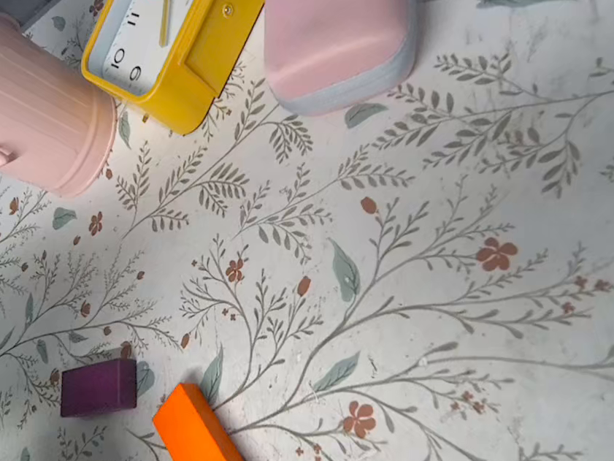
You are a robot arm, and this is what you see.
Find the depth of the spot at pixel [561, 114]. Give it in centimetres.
21.9 cm.
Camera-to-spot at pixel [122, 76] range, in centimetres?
I'd say 34.2 cm.
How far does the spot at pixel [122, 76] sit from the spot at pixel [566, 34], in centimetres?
approx 26.5 cm
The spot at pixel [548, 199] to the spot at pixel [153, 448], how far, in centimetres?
~24.2 cm
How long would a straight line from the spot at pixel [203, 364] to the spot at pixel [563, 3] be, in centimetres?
Approximately 24.1 cm.
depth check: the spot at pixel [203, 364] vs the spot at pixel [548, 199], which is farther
Probably the spot at pixel [203, 364].
